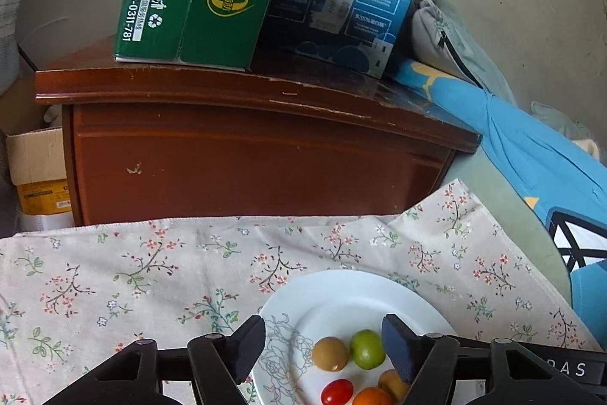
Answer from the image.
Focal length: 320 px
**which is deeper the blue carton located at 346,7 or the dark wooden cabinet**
The blue carton.

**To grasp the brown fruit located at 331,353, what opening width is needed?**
Roughly 3.0 cm.

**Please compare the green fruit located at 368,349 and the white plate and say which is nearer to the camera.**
The green fruit.

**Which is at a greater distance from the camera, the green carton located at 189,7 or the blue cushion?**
The blue cushion.

